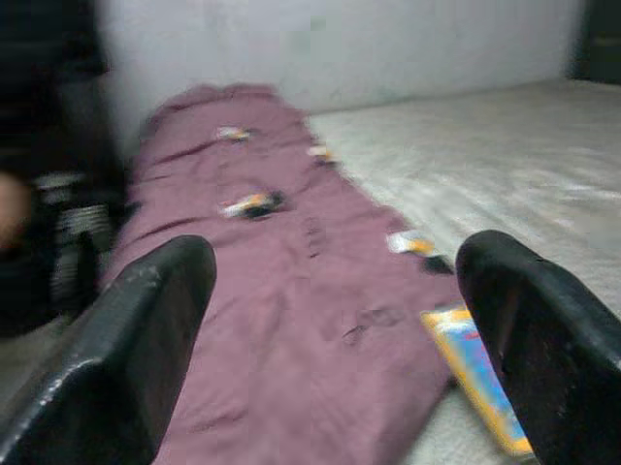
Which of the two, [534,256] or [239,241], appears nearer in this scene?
[534,256]

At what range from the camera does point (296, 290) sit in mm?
457

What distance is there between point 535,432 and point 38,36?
1120mm

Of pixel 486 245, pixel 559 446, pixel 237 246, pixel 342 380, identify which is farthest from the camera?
pixel 237 246

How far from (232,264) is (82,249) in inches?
25.17

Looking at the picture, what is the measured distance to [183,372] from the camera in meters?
0.084

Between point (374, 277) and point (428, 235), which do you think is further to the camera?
point (428, 235)

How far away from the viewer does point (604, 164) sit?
868 millimetres

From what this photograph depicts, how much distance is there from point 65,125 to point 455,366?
1.023m

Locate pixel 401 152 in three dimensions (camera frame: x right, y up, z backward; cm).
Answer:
(23.0, 20.8, -103.8)

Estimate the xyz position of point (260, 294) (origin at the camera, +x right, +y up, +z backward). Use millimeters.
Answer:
(-68, -81, -513)

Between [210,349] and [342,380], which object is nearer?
[342,380]

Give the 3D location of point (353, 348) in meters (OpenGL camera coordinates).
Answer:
(0.038, -0.109, -0.371)

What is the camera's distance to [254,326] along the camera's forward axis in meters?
0.458

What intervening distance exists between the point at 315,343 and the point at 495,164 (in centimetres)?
72.9

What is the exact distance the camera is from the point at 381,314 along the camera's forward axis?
41.8 centimetres

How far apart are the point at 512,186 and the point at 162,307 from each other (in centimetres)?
85.9

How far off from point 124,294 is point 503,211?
75.3cm

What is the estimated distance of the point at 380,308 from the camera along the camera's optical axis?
1.397 feet

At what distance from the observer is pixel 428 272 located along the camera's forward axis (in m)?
0.543

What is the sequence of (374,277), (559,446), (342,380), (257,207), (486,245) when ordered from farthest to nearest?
1. (257,207)
2. (374,277)
3. (342,380)
4. (486,245)
5. (559,446)

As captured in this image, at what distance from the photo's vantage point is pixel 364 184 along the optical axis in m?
0.868

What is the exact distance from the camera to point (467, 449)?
339 millimetres
